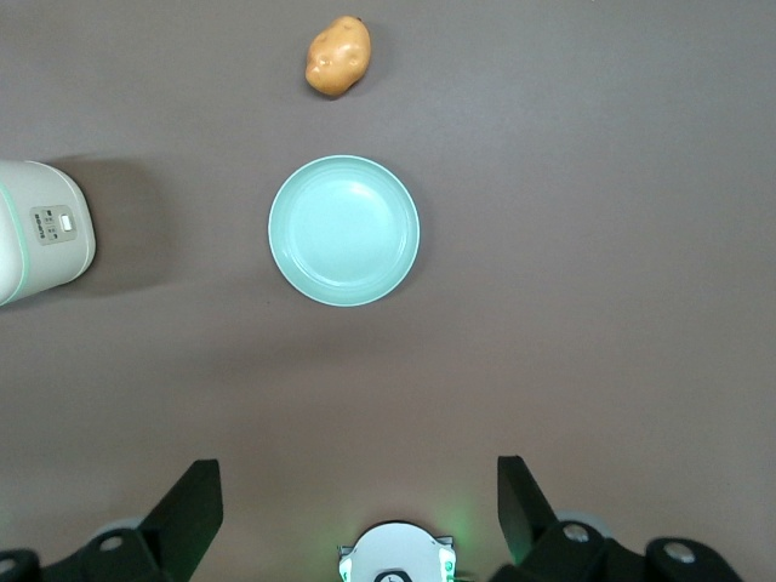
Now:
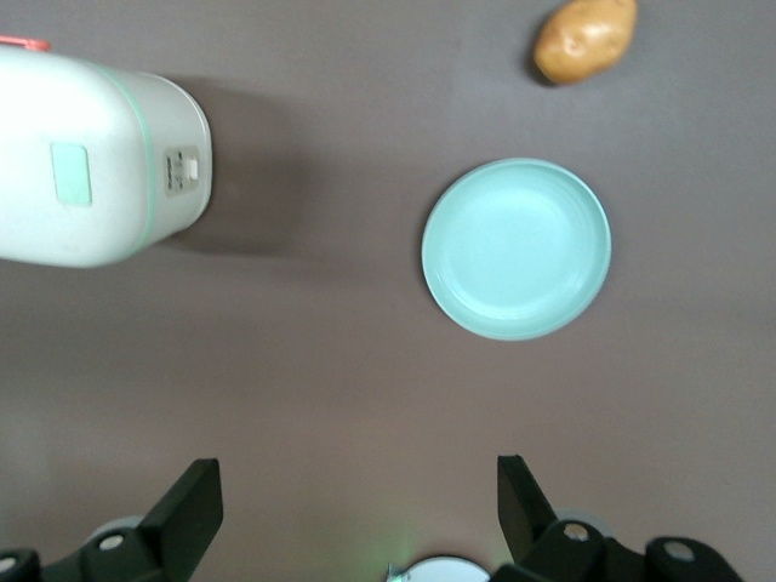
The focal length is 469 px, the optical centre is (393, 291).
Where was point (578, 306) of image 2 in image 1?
[409, 262]
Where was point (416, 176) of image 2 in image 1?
[254, 192]
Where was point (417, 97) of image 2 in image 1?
[236, 131]
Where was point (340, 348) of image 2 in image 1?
[235, 350]
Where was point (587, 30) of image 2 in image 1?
[331, 52]
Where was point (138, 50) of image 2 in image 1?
[15, 146]
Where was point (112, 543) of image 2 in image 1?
on the gripper
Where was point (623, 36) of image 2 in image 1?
[360, 49]
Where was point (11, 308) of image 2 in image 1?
out of view
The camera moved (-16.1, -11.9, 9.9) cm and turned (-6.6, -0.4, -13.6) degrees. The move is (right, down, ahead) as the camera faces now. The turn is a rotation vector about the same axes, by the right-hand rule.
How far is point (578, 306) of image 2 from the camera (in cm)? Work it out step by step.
In image 1: (409, 262)
Lens distortion: small
Corrected for the turn = (409, 262) rotated by (6.6, 0.4, 13.6) degrees = (425, 213)
Shift in x = 425 - 578 = -153 px
Pixels from centre = 425 - 393 = 32 px
Depth = (focal length * move right - pixels from centre * move ahead) / shift = (469 * (-16.1) - 32 * 9.9) / (-153) = (-7550.9 - 316.8) / (-153) = -7867.7 / (-153) = 51.4 cm
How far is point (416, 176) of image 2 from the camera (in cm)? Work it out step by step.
In image 1: (254, 192)
Lens distortion: small
Corrected for the turn = (254, 192) rotated by (6.6, 0.4, 13.6) degrees = (287, 104)
Shift in x = 287 - 416 = -129 px
Pixels from centre = 287 - 393 = -106 px
Depth = (focal length * move right - pixels from centre * move ahead) / shift = (469 * (-16.1) - (-106) * 9.9) / (-129) = (-7550.9 - (-1049.4)) / (-129) = -6501.5 / (-129) = 50.4 cm
